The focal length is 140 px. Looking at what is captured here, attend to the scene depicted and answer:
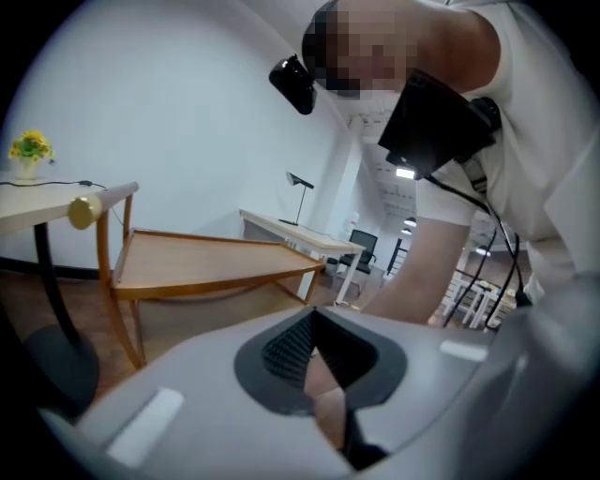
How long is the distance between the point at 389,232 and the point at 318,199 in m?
3.903

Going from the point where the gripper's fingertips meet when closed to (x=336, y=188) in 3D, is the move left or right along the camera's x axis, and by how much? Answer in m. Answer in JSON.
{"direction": "right", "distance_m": 0.489}

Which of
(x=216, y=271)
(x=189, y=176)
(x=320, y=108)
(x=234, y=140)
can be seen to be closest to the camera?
(x=216, y=271)

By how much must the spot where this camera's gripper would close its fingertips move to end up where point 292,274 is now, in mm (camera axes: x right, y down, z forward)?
(-40, 56, 314)

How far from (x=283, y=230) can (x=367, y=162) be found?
3.161 meters

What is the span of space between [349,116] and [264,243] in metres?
2.599

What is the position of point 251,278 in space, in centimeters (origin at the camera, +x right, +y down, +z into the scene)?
(-11.3, 9.0, 29.9)

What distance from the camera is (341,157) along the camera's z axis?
1982 millimetres

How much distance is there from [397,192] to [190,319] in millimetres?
5447

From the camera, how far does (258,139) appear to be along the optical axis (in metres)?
1.124

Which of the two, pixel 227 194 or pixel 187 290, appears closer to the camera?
pixel 187 290

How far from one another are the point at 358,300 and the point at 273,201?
64.92 inches

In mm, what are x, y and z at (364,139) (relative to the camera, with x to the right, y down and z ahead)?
(1064, -1721, 2035)

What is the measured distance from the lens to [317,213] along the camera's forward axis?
2135mm

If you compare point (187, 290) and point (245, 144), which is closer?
point (187, 290)

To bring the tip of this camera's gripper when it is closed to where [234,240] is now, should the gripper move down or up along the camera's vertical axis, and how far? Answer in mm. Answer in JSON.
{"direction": "up", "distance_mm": 46}

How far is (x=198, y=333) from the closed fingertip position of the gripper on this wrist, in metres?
0.425

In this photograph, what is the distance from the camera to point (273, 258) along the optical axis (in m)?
0.503

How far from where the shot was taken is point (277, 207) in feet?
5.195

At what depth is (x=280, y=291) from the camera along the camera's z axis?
27.53 inches

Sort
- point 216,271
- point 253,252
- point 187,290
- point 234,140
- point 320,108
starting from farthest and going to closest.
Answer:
point 320,108 → point 234,140 → point 253,252 → point 216,271 → point 187,290

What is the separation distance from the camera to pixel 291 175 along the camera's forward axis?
120.3 centimetres

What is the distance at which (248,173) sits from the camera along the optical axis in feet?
3.919

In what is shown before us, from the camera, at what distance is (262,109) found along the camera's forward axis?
101.9 cm

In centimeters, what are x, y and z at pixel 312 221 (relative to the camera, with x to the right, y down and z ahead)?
(15.5, -26.0, 214.7)

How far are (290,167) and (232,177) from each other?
0.688 meters

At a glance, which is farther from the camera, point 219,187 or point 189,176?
point 219,187
